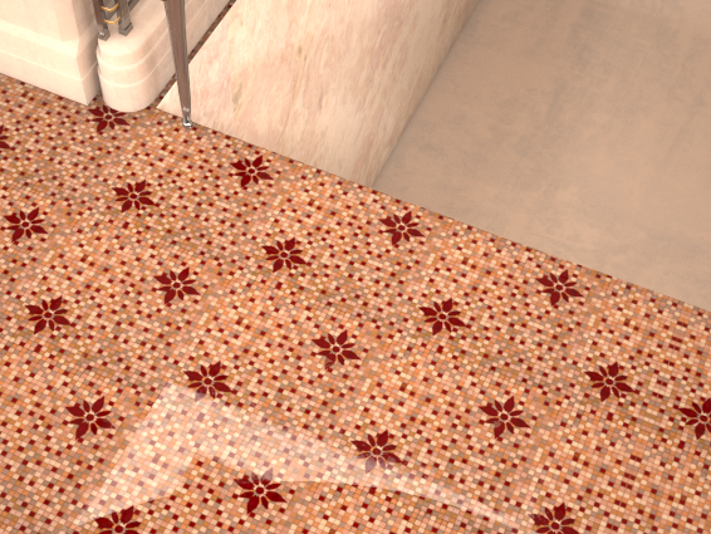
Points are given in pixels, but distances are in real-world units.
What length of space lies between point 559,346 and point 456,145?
469 centimetres

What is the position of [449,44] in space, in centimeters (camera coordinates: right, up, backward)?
(71, 166, -854)

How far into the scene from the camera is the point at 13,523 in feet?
10.1

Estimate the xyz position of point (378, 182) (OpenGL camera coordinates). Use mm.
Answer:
(163, 582, -7840)

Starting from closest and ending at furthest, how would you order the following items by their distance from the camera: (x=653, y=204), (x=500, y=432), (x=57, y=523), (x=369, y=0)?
(x=57, y=523) < (x=500, y=432) < (x=369, y=0) < (x=653, y=204)

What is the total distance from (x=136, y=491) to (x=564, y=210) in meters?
5.17

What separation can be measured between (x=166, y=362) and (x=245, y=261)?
1.50 ft

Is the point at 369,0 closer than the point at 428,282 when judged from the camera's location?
No

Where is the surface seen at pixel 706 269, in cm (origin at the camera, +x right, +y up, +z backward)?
(238, -2, -753)

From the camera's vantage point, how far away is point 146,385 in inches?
133

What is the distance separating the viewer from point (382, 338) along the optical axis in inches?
139

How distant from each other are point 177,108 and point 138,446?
1496 mm

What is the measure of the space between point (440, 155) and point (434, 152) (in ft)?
0.16

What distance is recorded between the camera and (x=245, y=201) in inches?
151

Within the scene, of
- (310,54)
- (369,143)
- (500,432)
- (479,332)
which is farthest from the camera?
(369,143)

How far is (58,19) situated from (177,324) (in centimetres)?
113

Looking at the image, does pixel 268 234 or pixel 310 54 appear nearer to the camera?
pixel 268 234

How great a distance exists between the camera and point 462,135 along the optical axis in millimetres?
8150

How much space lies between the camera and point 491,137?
8.15 meters

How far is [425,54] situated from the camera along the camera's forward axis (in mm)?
7897

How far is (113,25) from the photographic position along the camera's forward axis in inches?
155

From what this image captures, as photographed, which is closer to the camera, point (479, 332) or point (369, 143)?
point (479, 332)

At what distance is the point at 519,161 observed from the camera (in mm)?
8028
